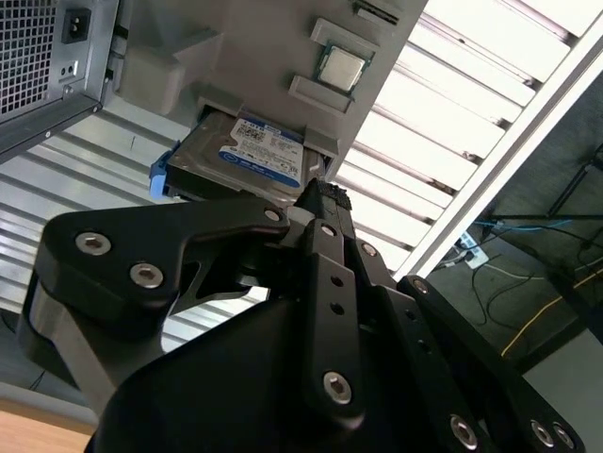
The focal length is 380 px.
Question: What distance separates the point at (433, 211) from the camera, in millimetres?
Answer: About 402 mm.

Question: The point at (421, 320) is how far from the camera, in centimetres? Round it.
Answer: About 9 cm from the camera.

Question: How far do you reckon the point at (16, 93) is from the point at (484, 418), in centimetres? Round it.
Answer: Looks like 32 cm.

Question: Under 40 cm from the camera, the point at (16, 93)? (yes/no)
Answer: yes

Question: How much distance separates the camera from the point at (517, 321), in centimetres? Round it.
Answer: 159 cm or so.

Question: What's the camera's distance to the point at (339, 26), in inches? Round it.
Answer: Depth: 12 in.

